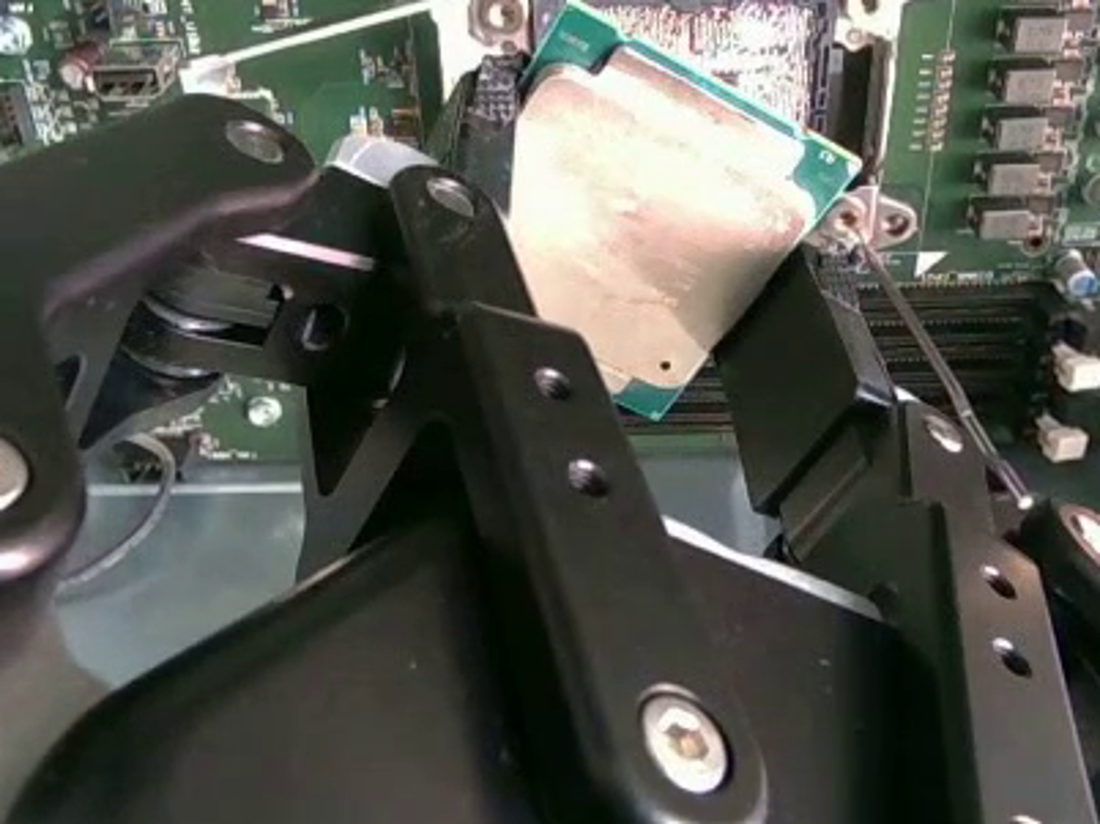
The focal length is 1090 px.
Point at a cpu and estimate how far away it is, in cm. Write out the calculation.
Pixel: (658, 228)
Endpoints: (513, 154), (759, 292)
Span in the image = √((759 - 513)² + (292 - 154)²) = 282 px
Physical span ≈ 4.0 cm
Distance from the camera = focal length · physical span / span in the image = 1090 · 4.0 / 282 = 15.5 cm
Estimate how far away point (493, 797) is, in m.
0.064
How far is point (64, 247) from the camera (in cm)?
8.5
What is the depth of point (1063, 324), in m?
0.238
